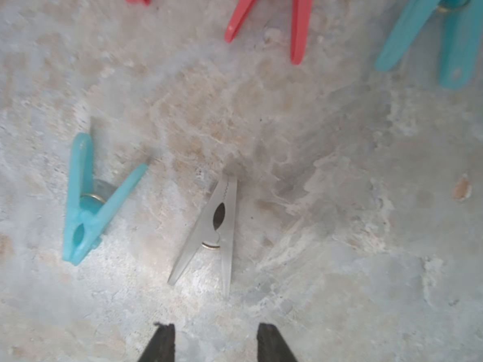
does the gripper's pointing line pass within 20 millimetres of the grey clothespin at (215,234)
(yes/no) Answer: yes
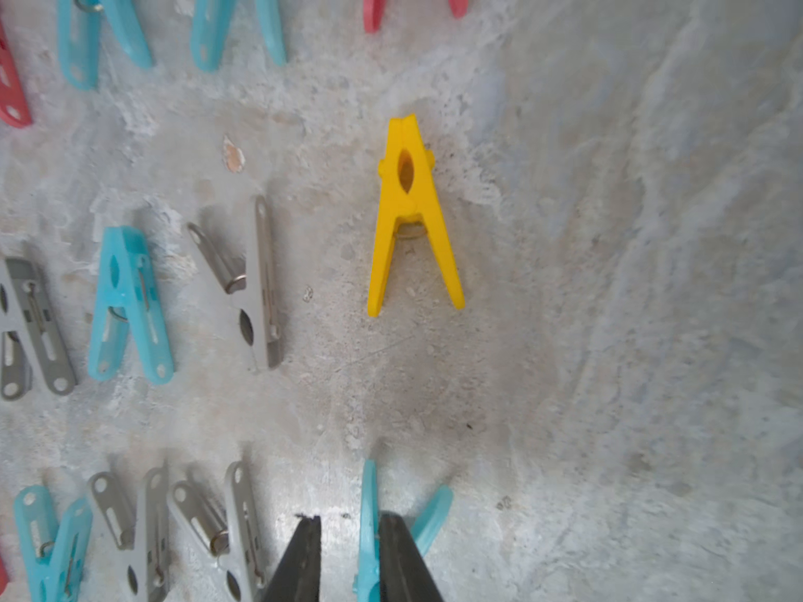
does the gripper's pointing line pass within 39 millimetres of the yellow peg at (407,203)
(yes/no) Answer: no
